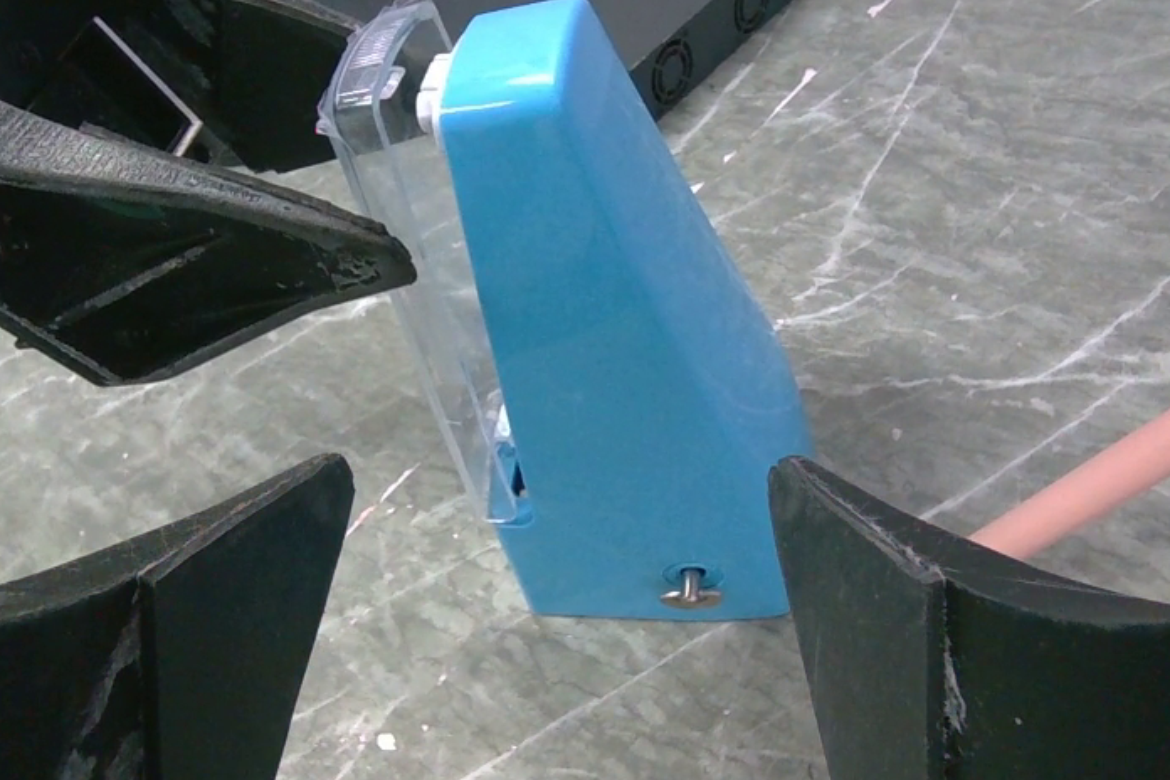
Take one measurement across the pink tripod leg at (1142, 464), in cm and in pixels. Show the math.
Physical size ≈ 1.3 cm
Edge pixels: (1126, 438), (1155, 483)
Size in pixels = √((1155 - 1126)² + (483 - 438)²) = 54 px
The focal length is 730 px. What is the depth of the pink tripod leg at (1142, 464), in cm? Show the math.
Distance from the camera = focal length × physical size / size in pixels = 730 × 1.3 / 54 = 17.6 cm
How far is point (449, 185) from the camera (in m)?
0.147
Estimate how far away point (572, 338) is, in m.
0.165
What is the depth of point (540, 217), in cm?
14.2
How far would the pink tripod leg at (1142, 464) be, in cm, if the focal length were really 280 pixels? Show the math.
Distance from the camera = focal length × physical size / size in pixels = 280 × 1.3 / 54 = 6.7 cm
